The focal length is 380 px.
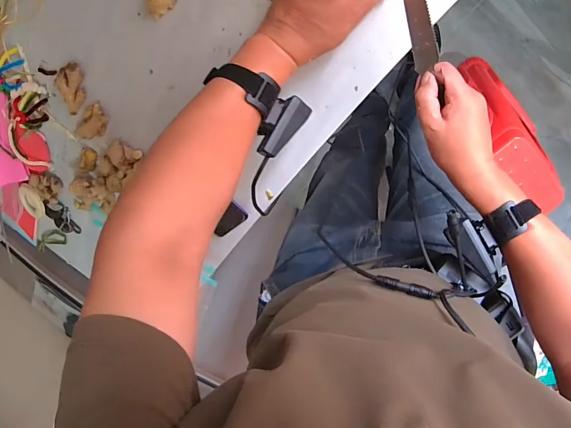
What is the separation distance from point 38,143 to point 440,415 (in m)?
0.72

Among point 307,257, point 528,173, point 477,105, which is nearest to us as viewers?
point 477,105

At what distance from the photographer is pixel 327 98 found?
0.46m

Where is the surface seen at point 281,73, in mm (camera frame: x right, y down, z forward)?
(-7, -143, 374)

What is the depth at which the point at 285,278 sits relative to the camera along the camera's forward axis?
0.58 meters

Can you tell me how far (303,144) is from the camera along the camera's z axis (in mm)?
510

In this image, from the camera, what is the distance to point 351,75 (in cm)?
43.3

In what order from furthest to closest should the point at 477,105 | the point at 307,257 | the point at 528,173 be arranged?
the point at 528,173, the point at 307,257, the point at 477,105

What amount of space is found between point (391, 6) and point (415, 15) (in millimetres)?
65

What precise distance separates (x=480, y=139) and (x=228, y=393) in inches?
13.15

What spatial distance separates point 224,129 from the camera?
0.34m

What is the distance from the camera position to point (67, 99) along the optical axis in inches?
20.28

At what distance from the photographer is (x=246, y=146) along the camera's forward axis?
0.36 metres

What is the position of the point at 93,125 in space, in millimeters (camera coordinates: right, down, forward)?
(-300, -129, 527)

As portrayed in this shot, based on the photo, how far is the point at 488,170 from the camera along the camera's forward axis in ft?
1.17

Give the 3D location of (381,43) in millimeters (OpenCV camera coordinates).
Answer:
(107, -196, 400)

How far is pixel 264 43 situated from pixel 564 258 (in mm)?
372

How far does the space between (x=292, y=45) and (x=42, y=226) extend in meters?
0.80

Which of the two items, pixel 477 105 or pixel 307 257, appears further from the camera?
pixel 307 257

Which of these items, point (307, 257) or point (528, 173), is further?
point (528, 173)

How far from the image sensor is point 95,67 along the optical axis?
19.45 inches

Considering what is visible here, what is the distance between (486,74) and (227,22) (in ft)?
3.17
